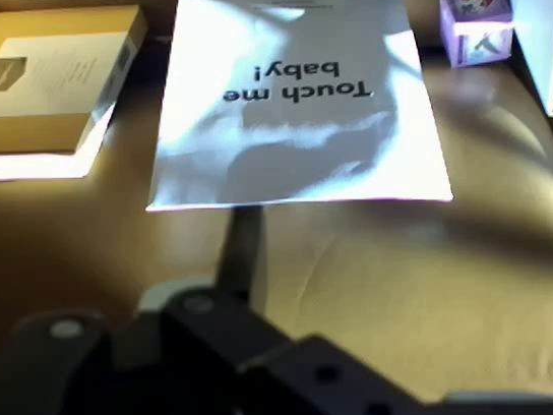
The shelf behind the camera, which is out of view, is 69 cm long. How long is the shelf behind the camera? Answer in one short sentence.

The shelf is 69 cm long.

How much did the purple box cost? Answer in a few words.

Can't tell from the photo.

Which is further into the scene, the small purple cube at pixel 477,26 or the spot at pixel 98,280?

small purple cube at pixel 477,26

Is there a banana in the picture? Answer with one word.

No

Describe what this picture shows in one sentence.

A dark gripper reaches over a brown surface toward a shiny white sheet with upside-down printed text, with a yellow and white item on the left and a small purple box on the right.

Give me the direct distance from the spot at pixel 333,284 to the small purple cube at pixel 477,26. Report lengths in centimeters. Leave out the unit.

34.7

